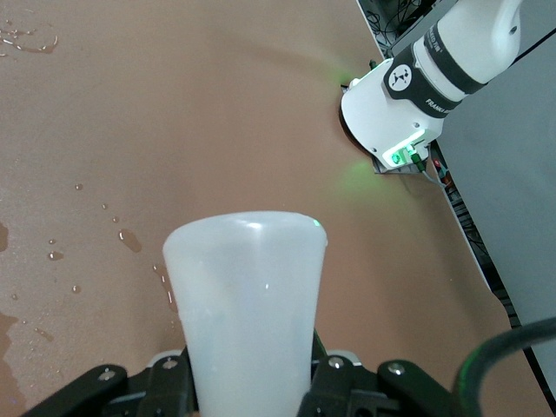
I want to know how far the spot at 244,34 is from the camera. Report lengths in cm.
52.7 cm
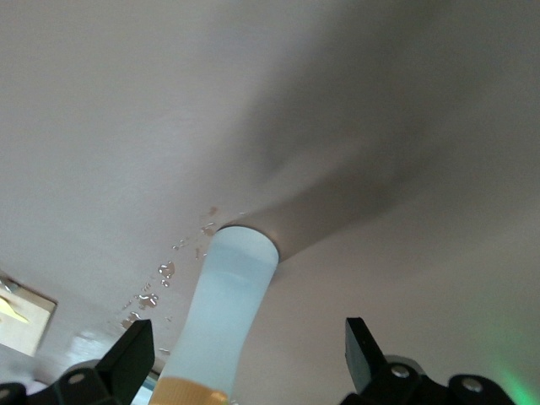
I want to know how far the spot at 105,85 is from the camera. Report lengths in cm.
24.3 cm
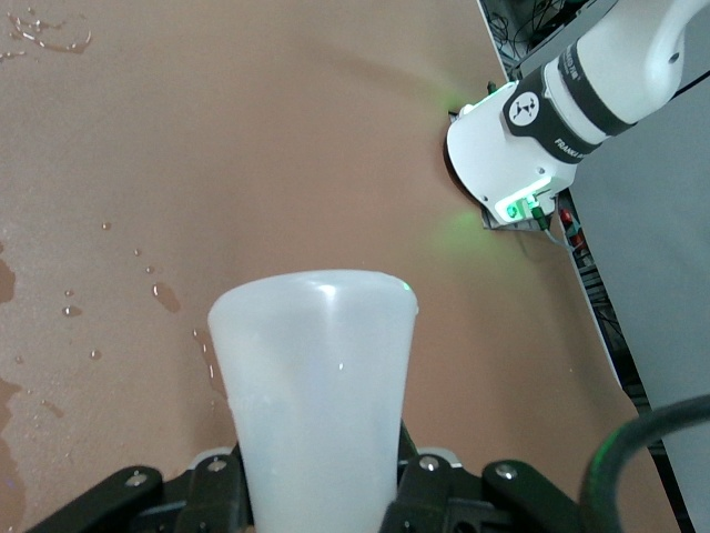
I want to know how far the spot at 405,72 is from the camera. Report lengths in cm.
59.7 cm
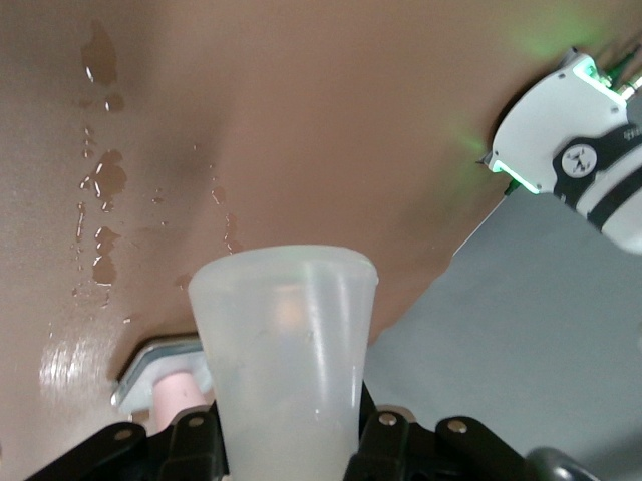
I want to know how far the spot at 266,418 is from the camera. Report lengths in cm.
11.7 cm
